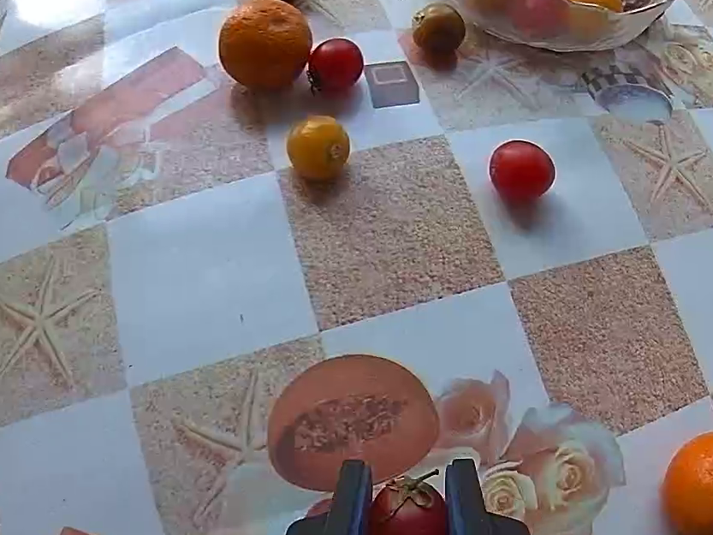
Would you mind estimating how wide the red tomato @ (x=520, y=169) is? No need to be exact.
About 2 centimeters across.
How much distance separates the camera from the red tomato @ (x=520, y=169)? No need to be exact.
That's 17 centimeters.
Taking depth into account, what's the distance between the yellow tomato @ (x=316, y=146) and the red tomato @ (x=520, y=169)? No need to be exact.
It's about 7 centimeters.
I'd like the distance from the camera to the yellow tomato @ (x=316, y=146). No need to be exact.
17 centimeters.
